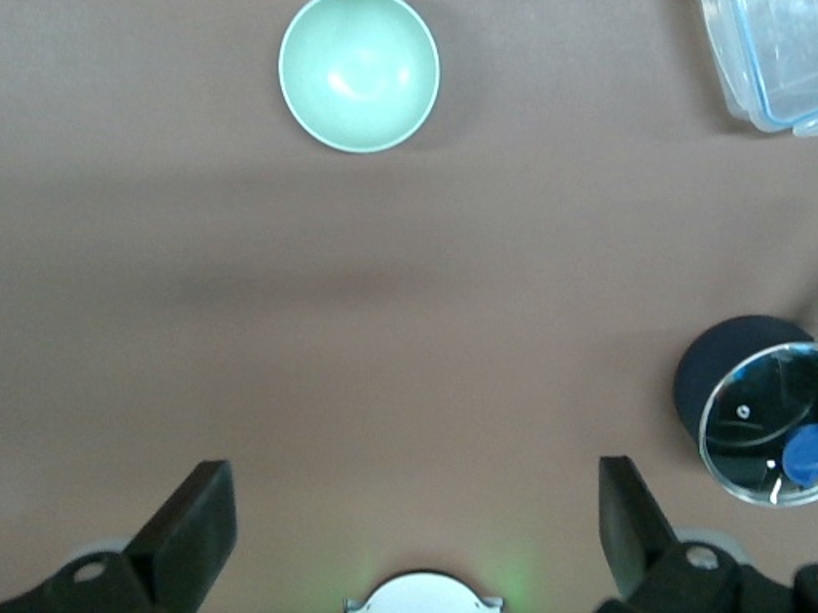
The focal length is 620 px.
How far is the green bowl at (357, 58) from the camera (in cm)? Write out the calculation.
Actual size ~ 13.4 cm
Opposite edges: (302, 12), (417, 127)
Size in pixels = sqrt((417 - 302)**2 + (127 - 12)**2) = 163 px
Depth = focal length * actual size / size in pixels = 620 * 13.4 / 163 = 51.0 cm
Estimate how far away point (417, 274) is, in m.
0.623
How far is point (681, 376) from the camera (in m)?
0.638
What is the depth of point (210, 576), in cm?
13.6
